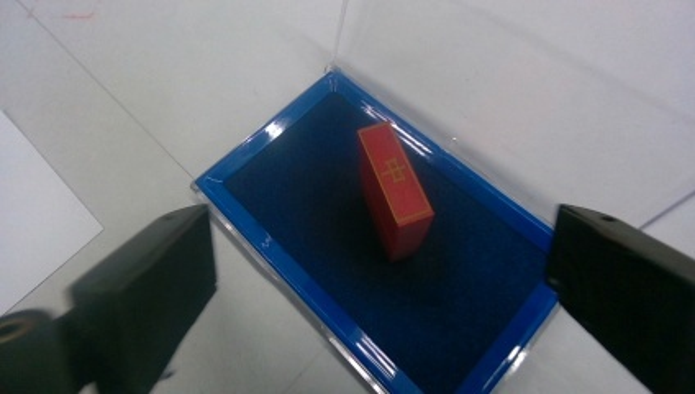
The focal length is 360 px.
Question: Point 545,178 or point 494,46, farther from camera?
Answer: point 494,46

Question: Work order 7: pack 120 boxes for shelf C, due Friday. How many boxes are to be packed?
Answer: 120 boxes

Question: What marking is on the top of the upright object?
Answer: A gold symbol and border

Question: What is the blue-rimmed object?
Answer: It is a shallow rectangular tray with a dark blue inside.

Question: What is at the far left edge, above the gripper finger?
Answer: A white sheet, like paper

